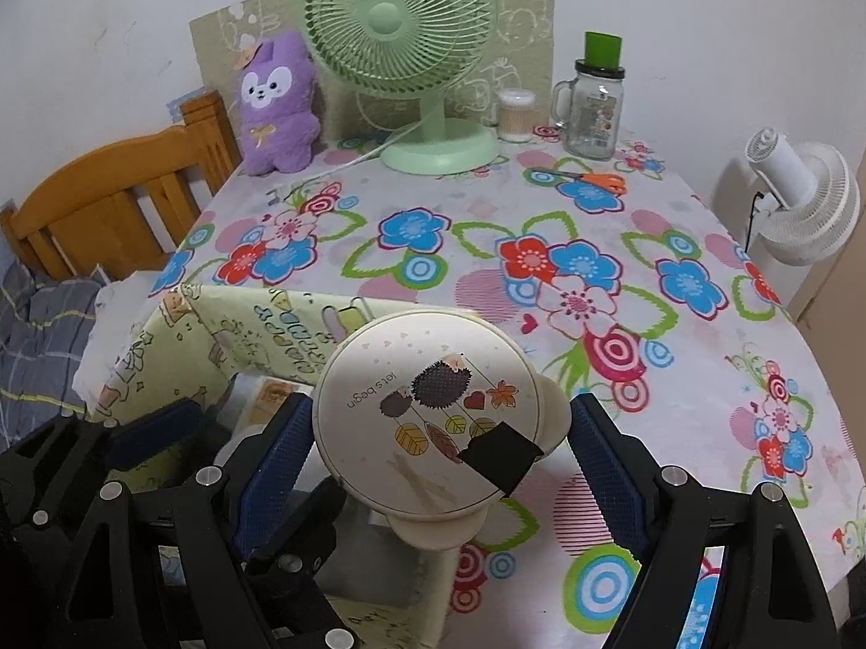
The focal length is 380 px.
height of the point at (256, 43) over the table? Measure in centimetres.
20
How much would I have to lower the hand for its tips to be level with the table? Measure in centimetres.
11
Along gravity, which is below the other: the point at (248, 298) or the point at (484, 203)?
point at (484, 203)
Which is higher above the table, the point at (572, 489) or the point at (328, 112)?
point at (328, 112)
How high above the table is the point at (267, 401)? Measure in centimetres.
3
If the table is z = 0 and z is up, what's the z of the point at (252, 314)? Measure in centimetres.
9
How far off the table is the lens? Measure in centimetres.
23
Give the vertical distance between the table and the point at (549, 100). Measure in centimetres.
5
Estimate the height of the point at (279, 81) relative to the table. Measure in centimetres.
14
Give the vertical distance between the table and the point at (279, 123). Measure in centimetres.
8
